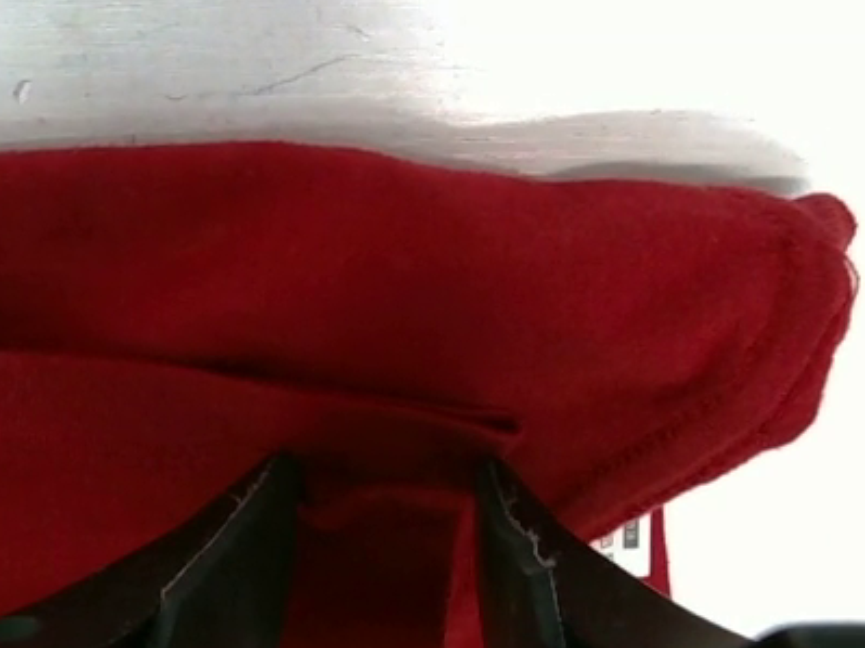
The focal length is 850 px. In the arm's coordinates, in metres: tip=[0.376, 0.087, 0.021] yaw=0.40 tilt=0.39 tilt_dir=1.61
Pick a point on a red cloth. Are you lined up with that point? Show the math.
Red cloth: at (1, 363)
Going straight down, the gripper lands at: (383, 480)
Error right in the image ≈ -0.057 m
Error up in the image ≈ 0.029 m
Image right, in the arm's axes = (cos(yaw), sin(yaw)) = (cos(0.40), sin(0.40)) = (0.921, 0.389)
Image up, in the arm's axes = (-sin(yaw), cos(yaw)) = (-0.389, 0.921)
Move = error right × image right + error up × image up = -0.057 × (0.921, 0.389) + 0.029 × (-0.389, 0.921) = (-0.064, 0.005) m
New position = tip + move = (0.376, 0.087) + (-0.064, 0.005) = (0.312, 0.092) m
Distance to move = √((-0.064)² + 0.005²) = 0.064 m
Lined up (within 0.02 m)? 0.064 ≥ 0.02, so no
